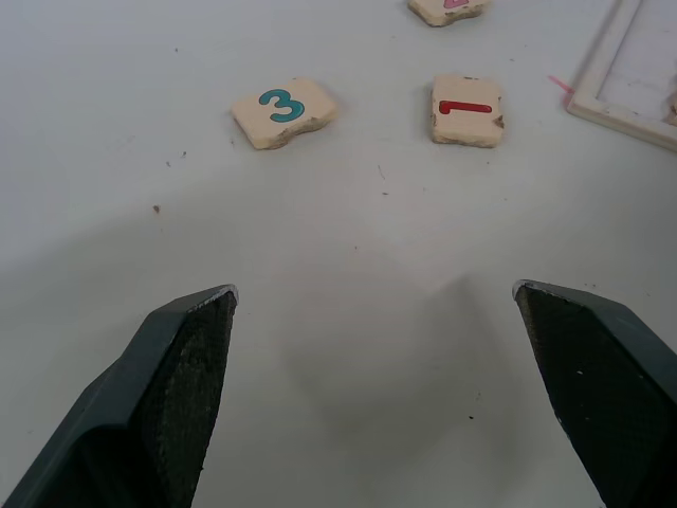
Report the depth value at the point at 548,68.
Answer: 18.2 centimetres
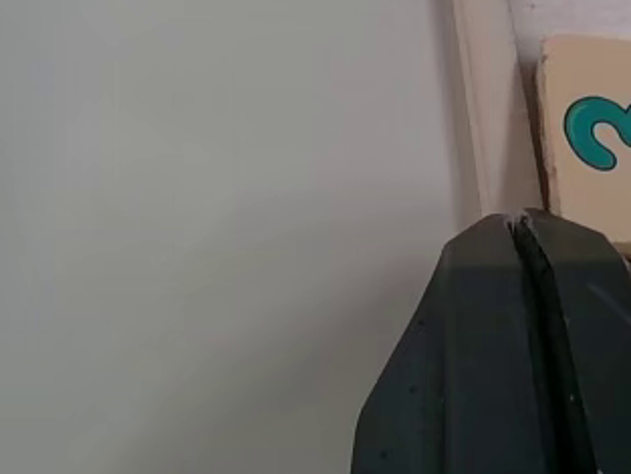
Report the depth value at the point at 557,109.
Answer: 11.2 centimetres
